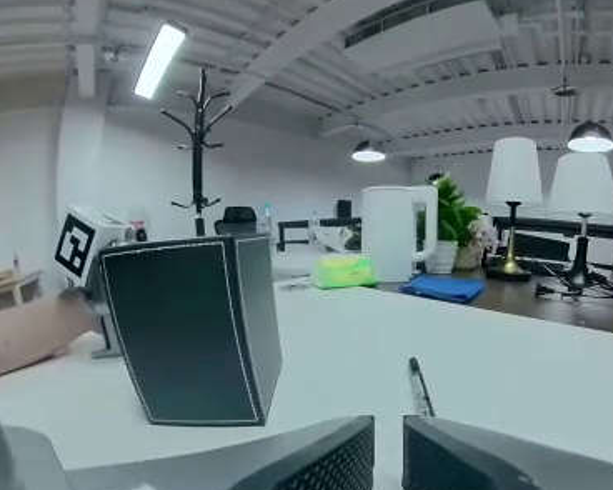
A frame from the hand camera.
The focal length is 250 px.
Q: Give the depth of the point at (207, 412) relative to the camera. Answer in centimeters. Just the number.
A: 14.7
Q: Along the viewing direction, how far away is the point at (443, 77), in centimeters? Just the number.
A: 292.8
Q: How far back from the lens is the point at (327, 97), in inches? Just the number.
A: 158.6
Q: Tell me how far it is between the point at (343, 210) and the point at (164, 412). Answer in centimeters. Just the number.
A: 416.0
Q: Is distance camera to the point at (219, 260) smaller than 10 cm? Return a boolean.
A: False
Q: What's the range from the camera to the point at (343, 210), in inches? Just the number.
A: 165.0
